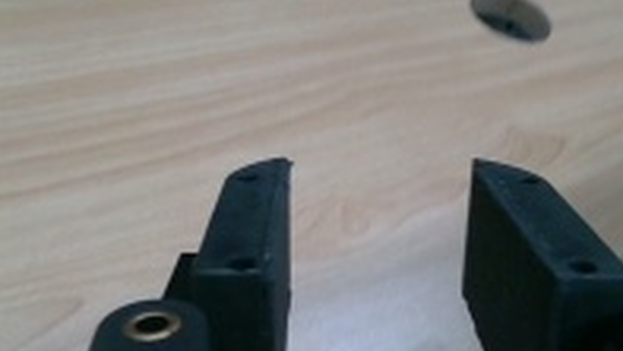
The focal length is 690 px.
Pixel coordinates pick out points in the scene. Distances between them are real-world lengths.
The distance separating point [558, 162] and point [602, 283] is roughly 26cm.
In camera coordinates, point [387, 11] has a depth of 37cm.
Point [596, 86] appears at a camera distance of 37cm.
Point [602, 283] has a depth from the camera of 7cm.
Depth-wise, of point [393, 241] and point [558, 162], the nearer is point [393, 241].
